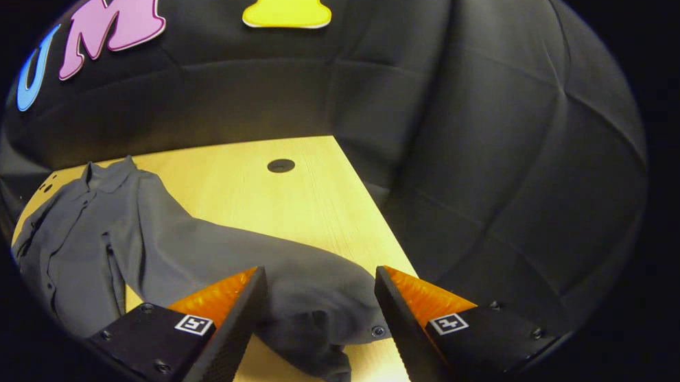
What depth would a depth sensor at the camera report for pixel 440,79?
41.0 cm

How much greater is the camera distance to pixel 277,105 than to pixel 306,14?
15.0 cm

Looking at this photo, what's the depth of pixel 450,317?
7.3 cm

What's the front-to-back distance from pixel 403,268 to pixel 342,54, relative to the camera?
14.9 cm

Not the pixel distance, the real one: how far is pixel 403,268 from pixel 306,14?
49.1 cm

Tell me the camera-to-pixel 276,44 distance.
31.9 cm

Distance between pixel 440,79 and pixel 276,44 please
36.6 cm

